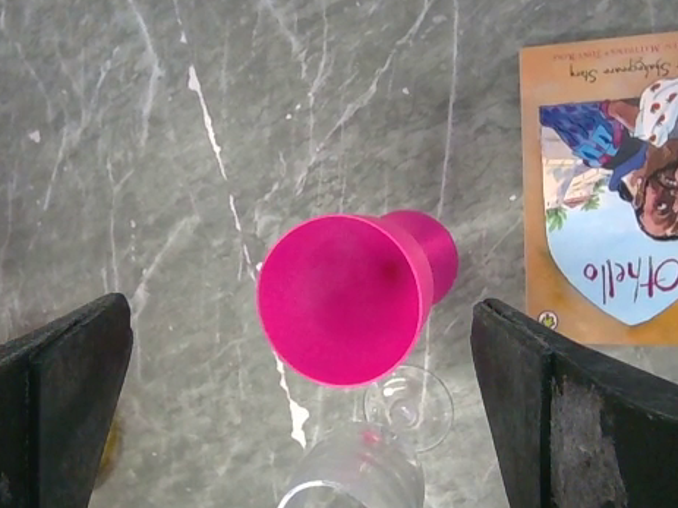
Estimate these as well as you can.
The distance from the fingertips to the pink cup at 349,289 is 7.9 in.
